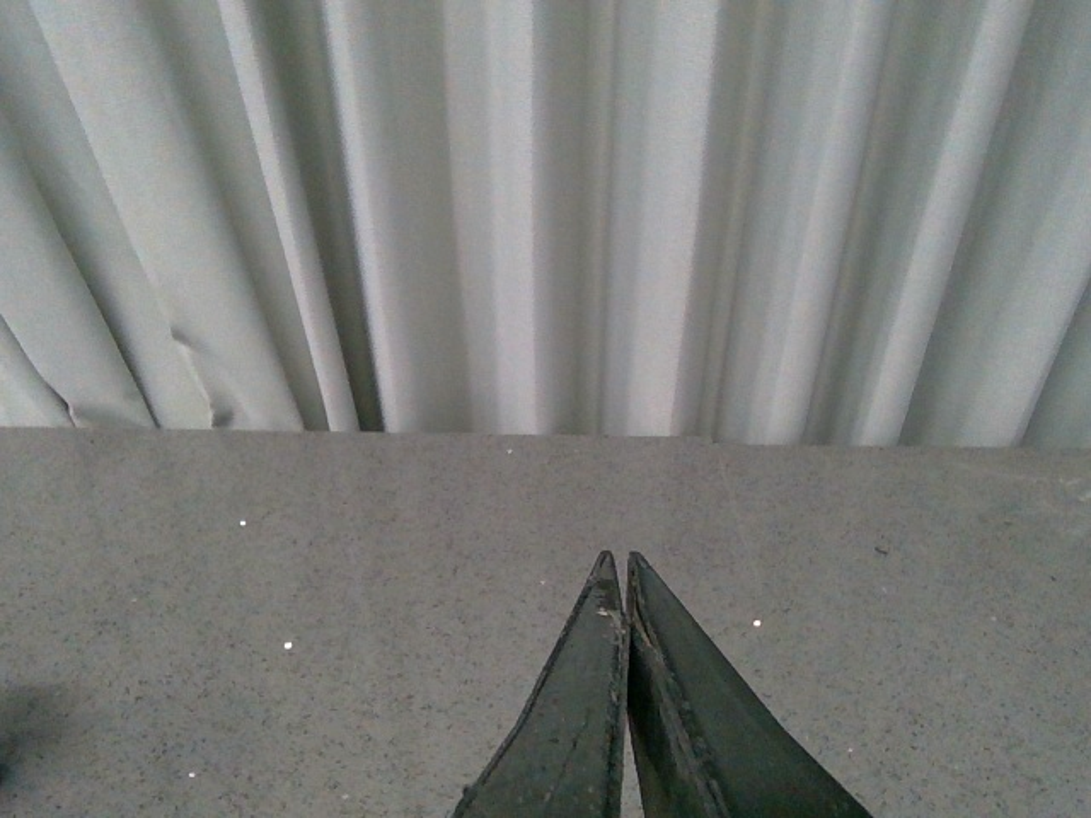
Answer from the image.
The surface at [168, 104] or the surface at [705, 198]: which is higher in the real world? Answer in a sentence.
The one that's higher is the surface at [168, 104].
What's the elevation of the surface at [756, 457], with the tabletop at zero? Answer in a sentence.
Measured up from the tabletop, the surface at [756, 457] is at 0.0 inches.
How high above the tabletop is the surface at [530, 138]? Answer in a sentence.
Measured up from the tabletop, the surface at [530, 138] is at 10.6 inches.
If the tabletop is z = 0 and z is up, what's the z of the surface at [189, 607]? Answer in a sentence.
The surface at [189, 607] is 0.0 inches above the tabletop.
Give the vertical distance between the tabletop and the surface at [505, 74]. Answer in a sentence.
Relative to the tabletop, the height of the surface at [505, 74] is 12.4 inches.
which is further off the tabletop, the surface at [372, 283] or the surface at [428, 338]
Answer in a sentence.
Of the surface at [372, 283] and the surface at [428, 338], the surface at [372, 283] is higher.
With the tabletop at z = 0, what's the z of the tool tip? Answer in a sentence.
To bring its tips level with the tabletop, the hand must descend 11.2 inches.
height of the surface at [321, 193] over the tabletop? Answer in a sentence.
Relative to the tabletop, the height of the surface at [321, 193] is 8.8 inches.
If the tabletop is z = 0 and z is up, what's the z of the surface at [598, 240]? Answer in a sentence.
Relative to the tabletop, the height of the surface at [598, 240] is 6.8 inches.
